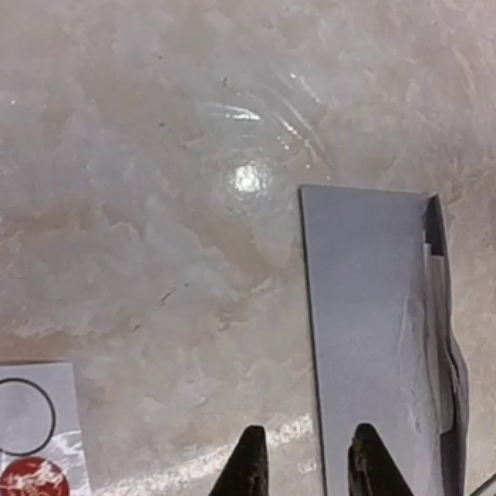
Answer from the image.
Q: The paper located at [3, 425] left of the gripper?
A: yes
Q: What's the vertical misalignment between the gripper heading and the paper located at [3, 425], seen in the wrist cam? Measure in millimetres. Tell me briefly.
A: Just 68 mm down.
